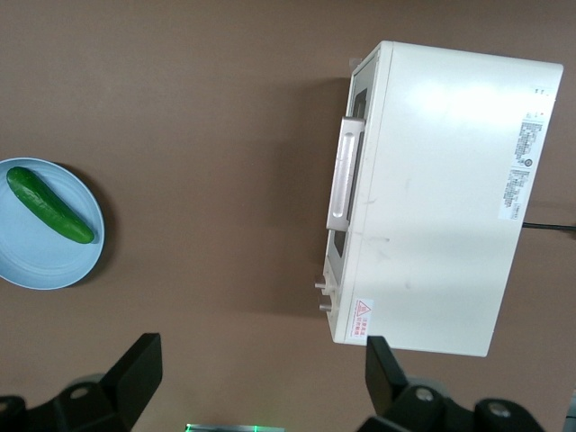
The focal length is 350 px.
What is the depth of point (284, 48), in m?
0.55
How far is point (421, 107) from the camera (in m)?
0.37
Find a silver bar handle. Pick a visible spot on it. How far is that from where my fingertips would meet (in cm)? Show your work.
Where the fingertips would meet: at (270, 335), depth ~ 15.5 cm
Silver bar handle: at (353, 126), depth ~ 39.4 cm
Forward = object depth - fingertip depth = 39.4 - 15.5 = 23.9 cm
Right of the fingertips ~ 7.9 cm
Down from the fingertips ~ -15.6 cm
Straight-line distance = sqrt(forward**2 + right**2 + down**2) = sqrt(23.9**2 + 7.9**2 + (-15.6)**2) = 29.6 cm
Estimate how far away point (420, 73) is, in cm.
36.5
